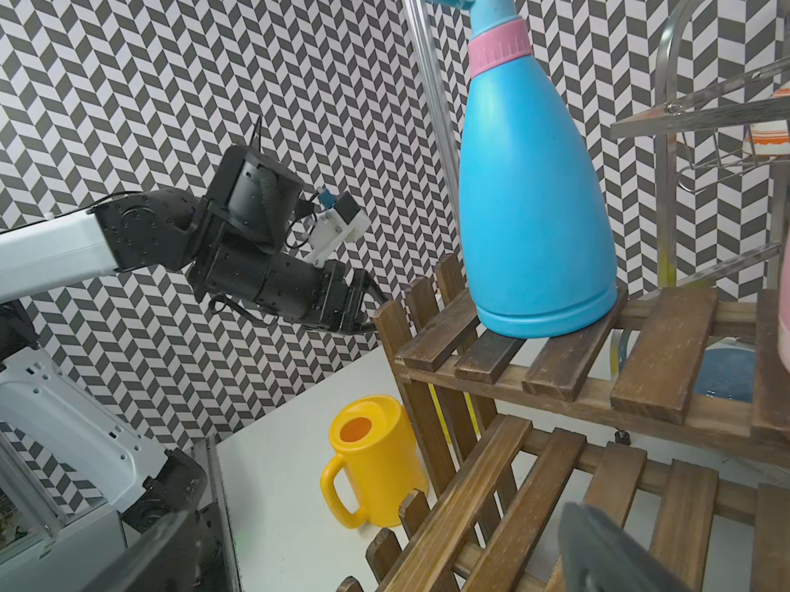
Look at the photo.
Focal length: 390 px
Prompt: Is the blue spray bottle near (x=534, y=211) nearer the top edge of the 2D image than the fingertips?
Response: Yes.

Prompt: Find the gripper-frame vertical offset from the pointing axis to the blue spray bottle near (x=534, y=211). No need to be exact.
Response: 4 cm up.

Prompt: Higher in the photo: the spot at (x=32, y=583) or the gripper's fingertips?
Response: The gripper's fingertips.

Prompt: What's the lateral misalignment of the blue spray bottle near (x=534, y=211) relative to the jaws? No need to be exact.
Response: 9 cm right.

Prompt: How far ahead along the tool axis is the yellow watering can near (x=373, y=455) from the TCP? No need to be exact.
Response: About 25 cm.

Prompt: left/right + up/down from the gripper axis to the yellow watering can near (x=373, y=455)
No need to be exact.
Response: 3 cm right / 25 cm down.

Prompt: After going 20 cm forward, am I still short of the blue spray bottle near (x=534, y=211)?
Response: No.

